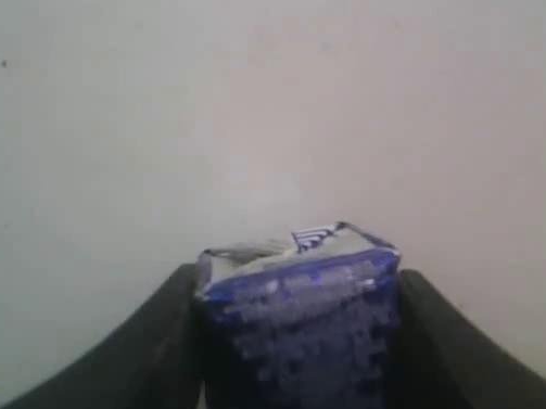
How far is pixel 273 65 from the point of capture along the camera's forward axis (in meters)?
0.152

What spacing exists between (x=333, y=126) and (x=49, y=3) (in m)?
0.084

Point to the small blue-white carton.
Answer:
(296, 331)

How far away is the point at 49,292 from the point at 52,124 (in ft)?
0.146

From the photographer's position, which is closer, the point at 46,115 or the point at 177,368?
the point at 177,368

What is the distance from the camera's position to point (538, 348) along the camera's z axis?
168 millimetres

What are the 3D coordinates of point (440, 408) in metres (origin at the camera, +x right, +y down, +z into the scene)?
(0.021, 0.026, 0.069)

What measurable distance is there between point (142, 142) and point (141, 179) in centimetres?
1.0

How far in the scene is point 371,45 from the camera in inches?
6.12

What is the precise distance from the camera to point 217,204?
0.152 meters

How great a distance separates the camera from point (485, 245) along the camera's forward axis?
0.539 ft

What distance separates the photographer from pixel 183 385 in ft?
0.246

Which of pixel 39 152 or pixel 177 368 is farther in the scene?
pixel 39 152

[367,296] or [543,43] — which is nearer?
[367,296]

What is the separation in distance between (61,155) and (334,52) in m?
0.081

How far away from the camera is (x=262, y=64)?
5.96 inches

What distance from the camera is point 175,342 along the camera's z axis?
8.6 centimetres

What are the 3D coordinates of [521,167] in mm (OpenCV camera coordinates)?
(78, -12, 164)
